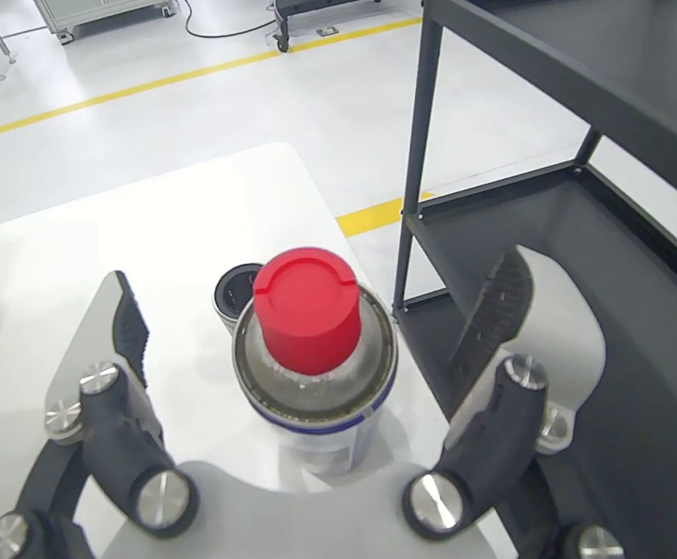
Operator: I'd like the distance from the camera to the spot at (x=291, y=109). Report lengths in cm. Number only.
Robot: 160.6
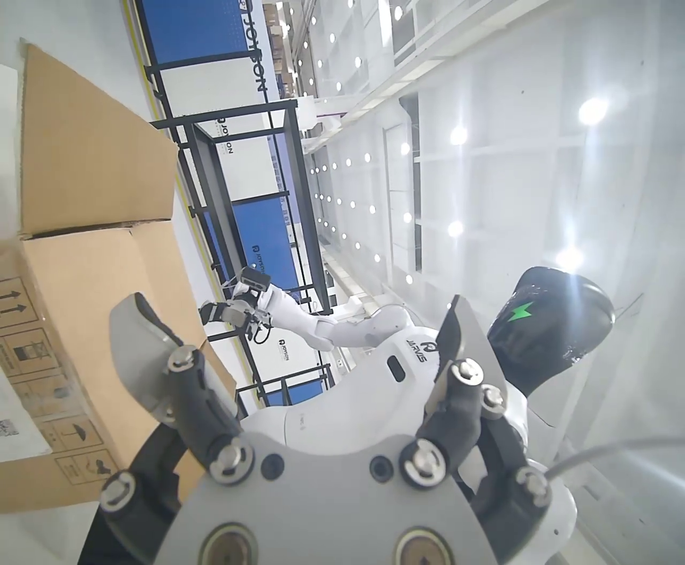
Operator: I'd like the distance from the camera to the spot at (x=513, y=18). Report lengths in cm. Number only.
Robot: 283.0
